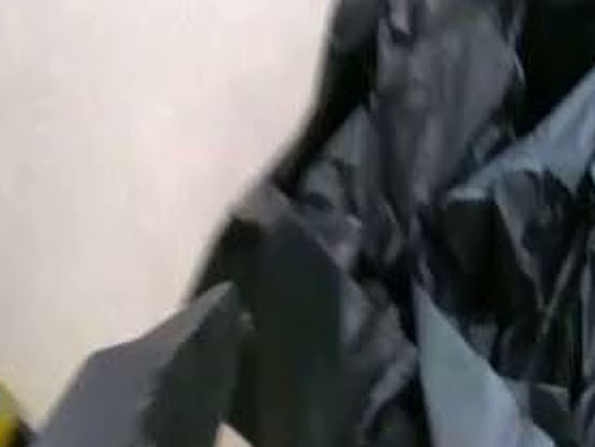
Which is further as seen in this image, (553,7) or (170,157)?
(170,157)

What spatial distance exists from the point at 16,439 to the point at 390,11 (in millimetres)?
563

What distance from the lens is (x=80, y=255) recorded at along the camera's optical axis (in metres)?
0.698

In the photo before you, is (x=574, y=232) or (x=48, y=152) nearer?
(x=574, y=232)

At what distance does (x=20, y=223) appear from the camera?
0.753 meters

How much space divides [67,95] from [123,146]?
8.3 centimetres

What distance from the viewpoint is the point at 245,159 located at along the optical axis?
0.557 meters

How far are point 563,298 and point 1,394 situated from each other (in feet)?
2.106

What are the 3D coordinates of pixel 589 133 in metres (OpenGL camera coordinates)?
(0.135, 0.032, -0.311)

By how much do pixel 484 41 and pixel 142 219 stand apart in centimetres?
37.7

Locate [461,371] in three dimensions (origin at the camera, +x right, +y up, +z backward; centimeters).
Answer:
(6.8, -4.6, -28.3)

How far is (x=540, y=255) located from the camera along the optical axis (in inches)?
12.07

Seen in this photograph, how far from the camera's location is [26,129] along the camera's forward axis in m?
0.735

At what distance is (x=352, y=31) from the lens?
0.374 meters

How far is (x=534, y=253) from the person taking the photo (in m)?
0.307

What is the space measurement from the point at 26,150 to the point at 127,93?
0.509 feet

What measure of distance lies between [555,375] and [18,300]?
61.7 centimetres

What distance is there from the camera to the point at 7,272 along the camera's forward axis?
77.4 centimetres

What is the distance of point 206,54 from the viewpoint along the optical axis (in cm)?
57.8

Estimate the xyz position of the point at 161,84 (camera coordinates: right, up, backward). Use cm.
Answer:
(-10.9, 8.4, -61.2)
